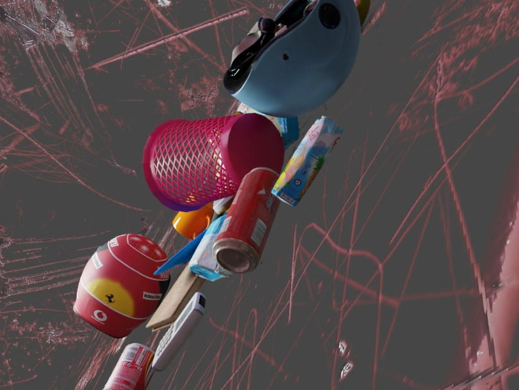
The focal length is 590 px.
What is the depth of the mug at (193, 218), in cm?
139.8
